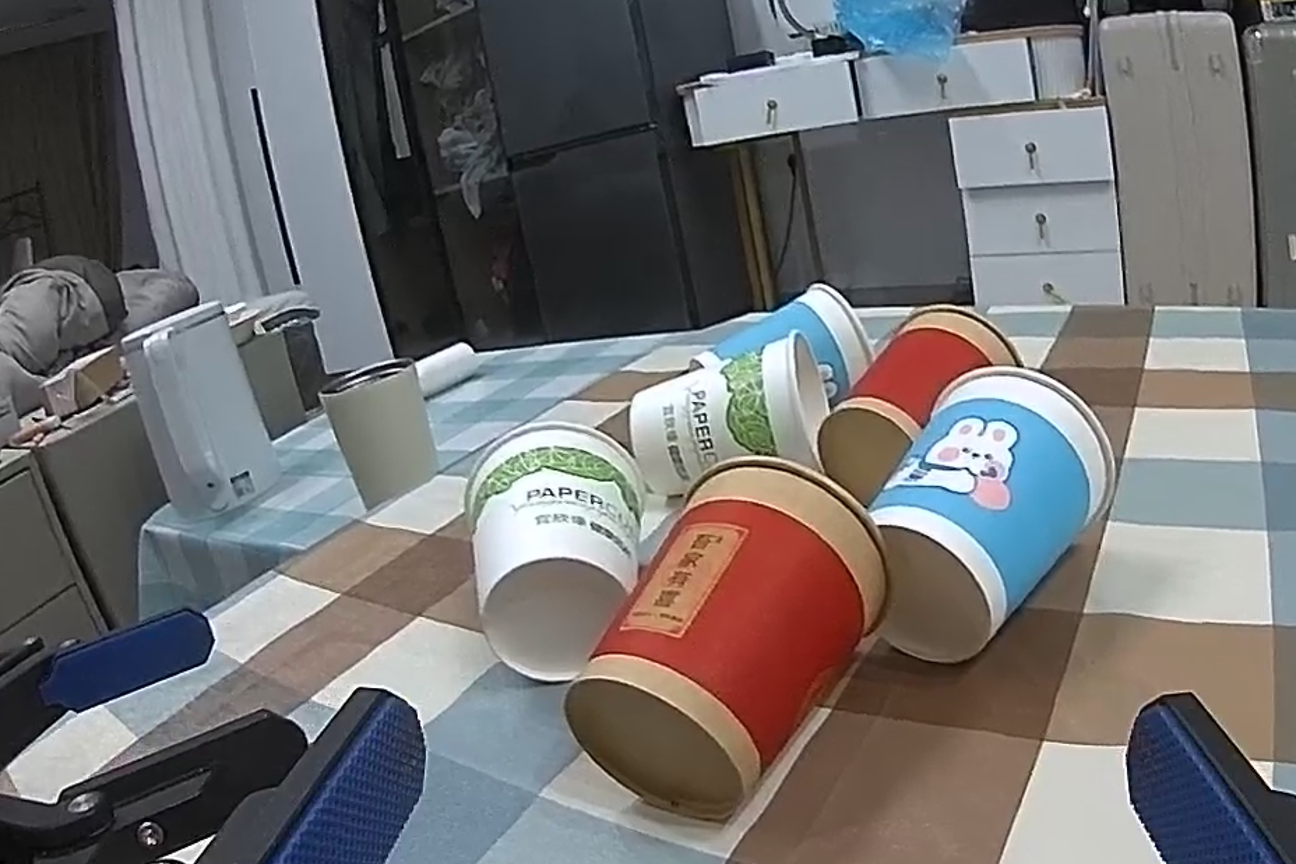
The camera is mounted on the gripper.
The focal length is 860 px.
Input: Does the red cup at pixel (731, 639) measure less than 0.09 m from side to side? (Y/N)
Output: Y.
Input: What would the red cup at pixel (731, 639) measure tip to tip? (Unit: m)
Output: I'd guess 0.108 m.
Input: Need to know the nearer one: the bunny cup at pixel (996, 514) or the red cup at pixel (731, 639).
Output: That's the red cup.
Input: Say the depth of the white kettle at pixel (200, 416). (Unit: m)
Output: It's roughly 0.838 m from the lens.
